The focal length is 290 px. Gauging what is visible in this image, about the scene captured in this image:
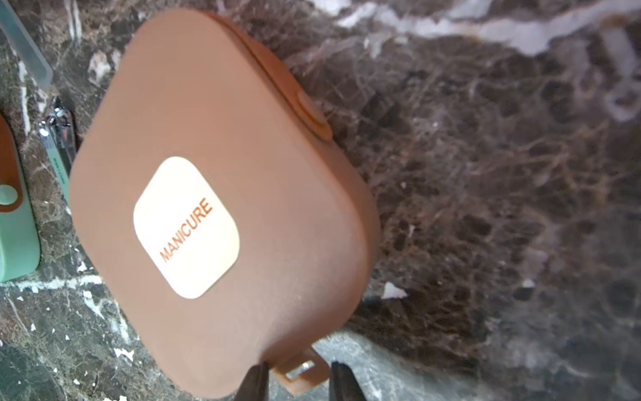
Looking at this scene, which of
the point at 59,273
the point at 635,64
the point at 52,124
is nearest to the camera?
the point at 635,64

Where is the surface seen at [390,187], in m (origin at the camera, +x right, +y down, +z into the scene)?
(0.023, -0.004, 0.097)

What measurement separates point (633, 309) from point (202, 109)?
130 millimetres

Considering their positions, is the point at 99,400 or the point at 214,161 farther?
the point at 99,400

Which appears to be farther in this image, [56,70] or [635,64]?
[56,70]

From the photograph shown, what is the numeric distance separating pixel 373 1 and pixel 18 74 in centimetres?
20.2

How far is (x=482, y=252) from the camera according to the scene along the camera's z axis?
3.59 inches

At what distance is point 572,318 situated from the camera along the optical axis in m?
0.086

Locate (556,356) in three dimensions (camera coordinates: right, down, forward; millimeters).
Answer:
(70, 44, 89)

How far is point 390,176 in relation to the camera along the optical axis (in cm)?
9.7

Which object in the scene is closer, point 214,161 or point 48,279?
point 214,161

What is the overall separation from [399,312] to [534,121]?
67 mm

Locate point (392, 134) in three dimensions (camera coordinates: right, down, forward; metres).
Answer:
(0.023, -0.019, 0.095)

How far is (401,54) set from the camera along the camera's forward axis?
3.56 inches

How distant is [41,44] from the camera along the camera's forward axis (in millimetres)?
144

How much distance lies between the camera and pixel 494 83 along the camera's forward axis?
0.084 m

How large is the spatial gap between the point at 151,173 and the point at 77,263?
12.6cm

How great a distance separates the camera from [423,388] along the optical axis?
10.4cm

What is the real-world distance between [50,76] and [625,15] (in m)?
0.229

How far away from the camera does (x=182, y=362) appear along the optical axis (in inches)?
4.01

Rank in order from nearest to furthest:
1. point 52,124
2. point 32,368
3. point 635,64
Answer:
point 635,64
point 52,124
point 32,368

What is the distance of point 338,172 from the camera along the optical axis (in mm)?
81
